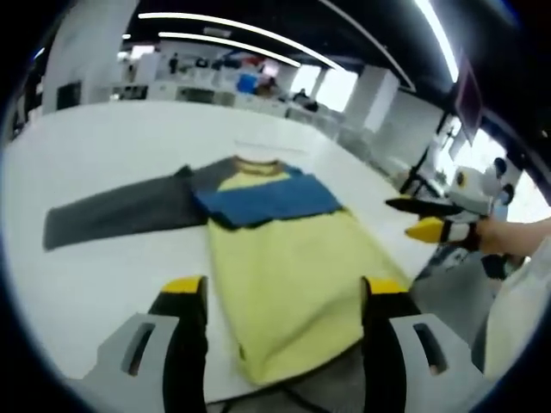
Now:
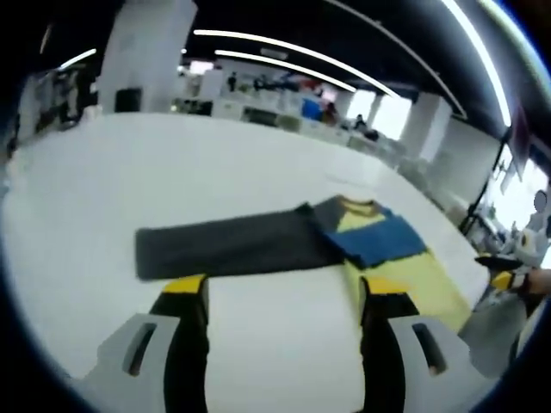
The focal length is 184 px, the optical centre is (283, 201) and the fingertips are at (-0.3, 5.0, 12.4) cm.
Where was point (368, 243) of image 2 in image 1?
[252, 201]
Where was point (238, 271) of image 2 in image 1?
[114, 233]
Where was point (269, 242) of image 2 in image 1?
[142, 205]
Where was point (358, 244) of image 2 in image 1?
[234, 203]
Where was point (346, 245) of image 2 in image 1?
[213, 204]
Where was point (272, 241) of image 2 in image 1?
[145, 204]
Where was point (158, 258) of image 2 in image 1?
[60, 229]
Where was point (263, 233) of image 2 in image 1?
[138, 198]
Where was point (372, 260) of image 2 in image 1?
[248, 219]
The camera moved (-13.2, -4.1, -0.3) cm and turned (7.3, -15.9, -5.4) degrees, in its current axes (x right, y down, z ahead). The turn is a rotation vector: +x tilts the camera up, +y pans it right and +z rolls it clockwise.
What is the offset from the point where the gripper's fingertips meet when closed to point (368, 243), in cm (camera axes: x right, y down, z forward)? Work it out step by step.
Same point in image 1: (252, 201)
Lens distortion: too large to triangulate
Depth by eye ≈ 32.2 cm
Right of the camera ≈ 16.7 cm
Down from the camera ≈ 8.1 cm
From the fingertips = (right, down, depth) − fingertips = (16.7, 8.1, 32.2) − (-0.3, 5.0, 12.4) = (17.0, 3.1, 19.8) cm
Would the fingertips close on that exact spot? no
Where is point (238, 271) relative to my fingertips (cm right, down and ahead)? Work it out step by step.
Same point in image 1: (114, 233)
Lens distortion: too large to triangulate
Depth by eye ≈ 21.8 cm
Right of the camera ≈ -5.8 cm
Down from the camera ≈ 9.0 cm
From the fingertips = (right, down, depth) − fingertips = (-5.8, 9.0, 21.8) − (-0.3, 5.0, 12.4) = (-5.5, 4.0, 9.4) cm
Would the fingertips close on that exact spot? no
